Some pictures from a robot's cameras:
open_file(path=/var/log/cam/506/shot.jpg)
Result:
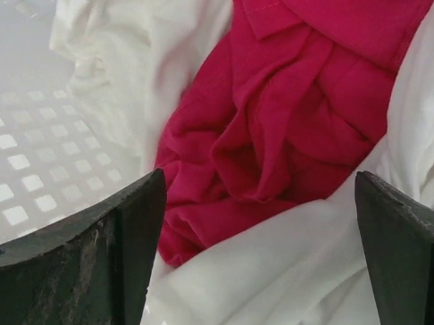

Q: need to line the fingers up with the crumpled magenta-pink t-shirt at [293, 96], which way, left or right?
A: right
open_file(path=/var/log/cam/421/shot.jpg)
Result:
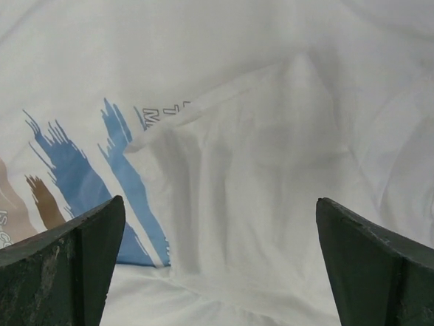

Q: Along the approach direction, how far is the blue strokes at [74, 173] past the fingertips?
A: 8.5 centimeters
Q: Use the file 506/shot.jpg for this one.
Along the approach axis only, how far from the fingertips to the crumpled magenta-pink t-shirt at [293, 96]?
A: 3.8 centimeters
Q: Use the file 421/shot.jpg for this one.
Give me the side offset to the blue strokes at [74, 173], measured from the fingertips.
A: left: 12.6 centimeters
